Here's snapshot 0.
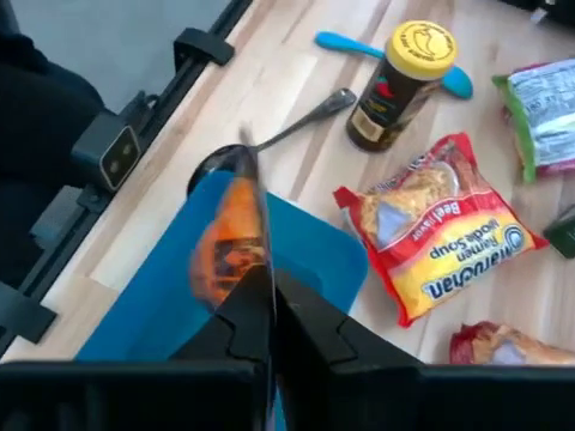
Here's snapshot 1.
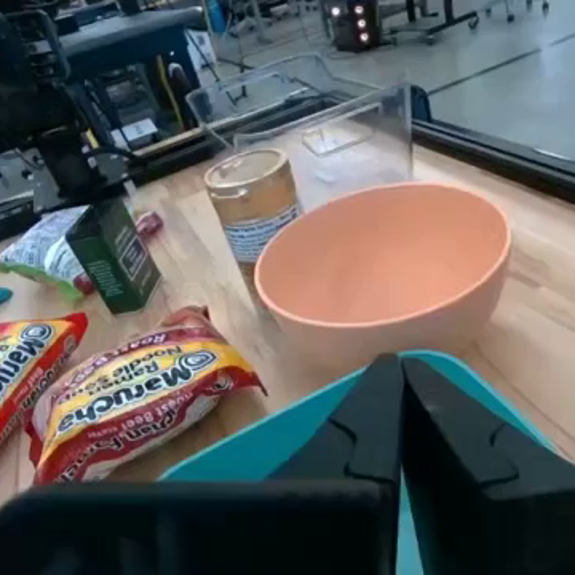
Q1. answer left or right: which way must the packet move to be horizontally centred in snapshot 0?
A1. Left

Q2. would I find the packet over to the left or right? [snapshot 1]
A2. Left

